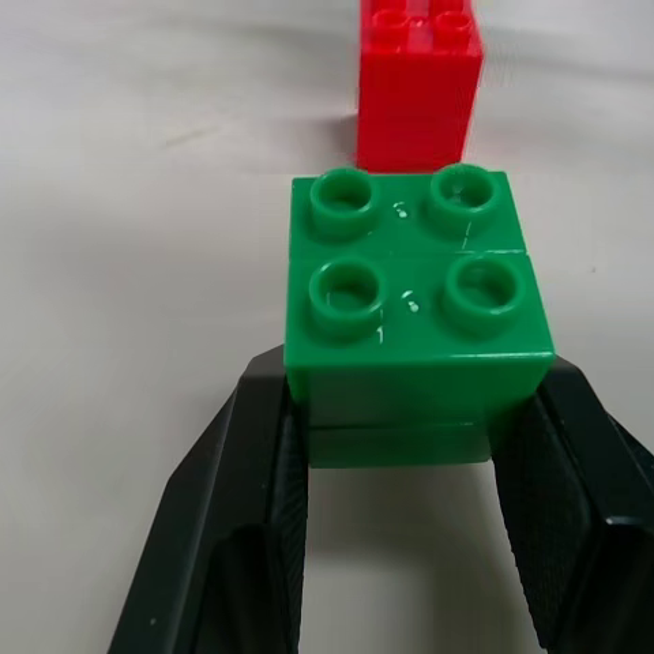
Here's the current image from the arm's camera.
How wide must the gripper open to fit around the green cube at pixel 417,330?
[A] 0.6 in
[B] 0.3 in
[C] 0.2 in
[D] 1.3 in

D

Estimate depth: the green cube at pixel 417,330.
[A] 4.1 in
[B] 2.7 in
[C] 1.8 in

B

